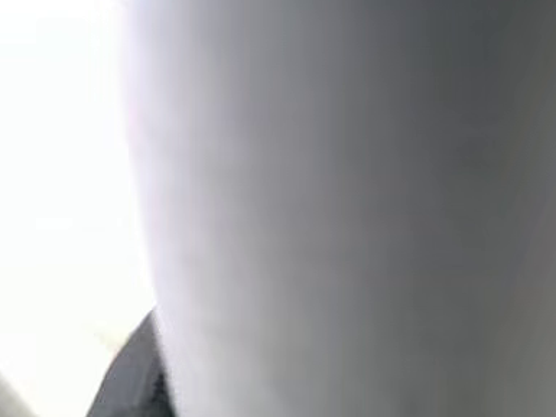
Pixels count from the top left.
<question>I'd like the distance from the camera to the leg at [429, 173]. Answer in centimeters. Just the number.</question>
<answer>4.0</answer>
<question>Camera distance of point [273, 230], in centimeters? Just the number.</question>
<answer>4.4</answer>
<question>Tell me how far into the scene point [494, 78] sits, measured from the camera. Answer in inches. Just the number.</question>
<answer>1.5</answer>
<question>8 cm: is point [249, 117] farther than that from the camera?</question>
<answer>No.</answer>
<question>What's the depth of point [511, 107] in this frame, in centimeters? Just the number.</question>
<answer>3.8</answer>
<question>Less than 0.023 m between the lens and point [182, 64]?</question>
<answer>No.</answer>
